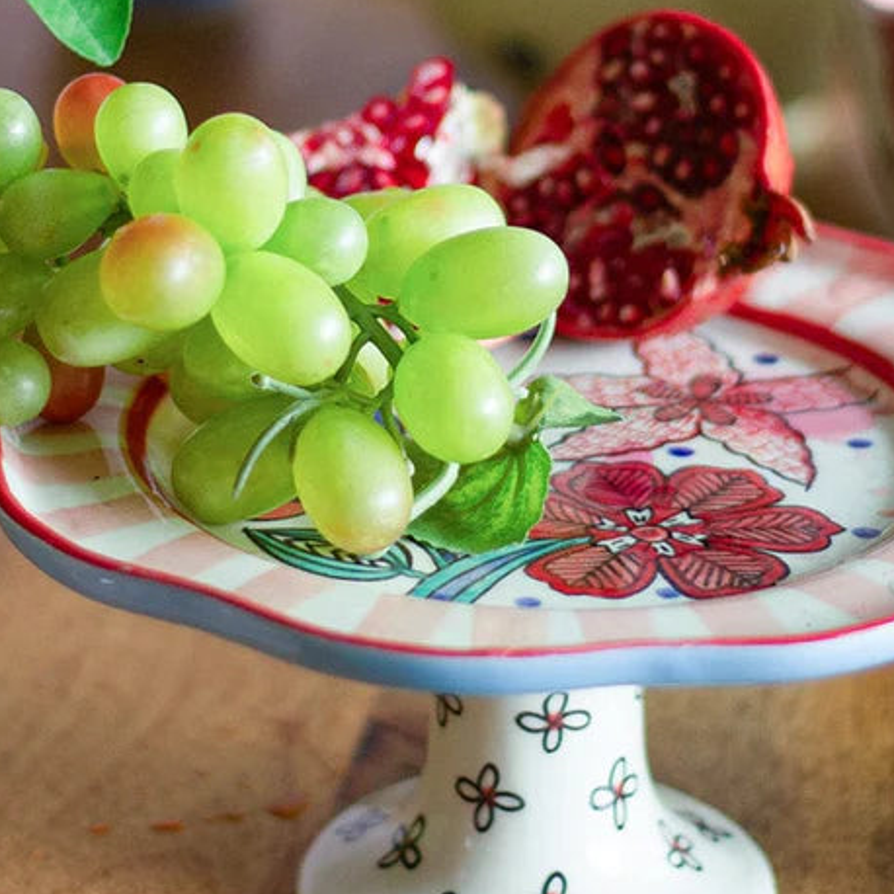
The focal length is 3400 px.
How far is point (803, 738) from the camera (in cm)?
67.9
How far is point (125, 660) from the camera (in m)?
0.698
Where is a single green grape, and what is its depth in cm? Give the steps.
Pixel: (487, 282)
Edges: (399, 299), (567, 268)
Size in pixels = √((567 - 399)² + (299 - 268)²) = 171 px
Physical size ≈ 2.9 cm
Depth = focal length × physical size / size in pixels = 3400 × 2.9 / 171 = 57.7 cm
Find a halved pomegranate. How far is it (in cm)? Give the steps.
Pixel: (654, 174)
Edges: (639, 334), (670, 10)
Size in pixels = √((670 - 639)² + (334 - 10)²) = 325 px
Physical size ≈ 6.5 cm
Depth = focal length × physical size / size in pixels = 3400 × 6.5 / 325 = 68.0 cm
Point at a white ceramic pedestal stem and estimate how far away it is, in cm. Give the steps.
Pixel: (535, 865)
Edges: (305, 861), (770, 869)
Size in pixels = √((770 - 305)² + (869 - 861)²) = 465 px
Physical size ≈ 8.3 cm
Depth = focal length × physical size / size in pixels = 3400 × 8.3 / 465 = 60.7 cm
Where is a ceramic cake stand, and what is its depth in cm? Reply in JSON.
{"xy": [613, 596], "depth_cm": 56.5}
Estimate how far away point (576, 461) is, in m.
0.614
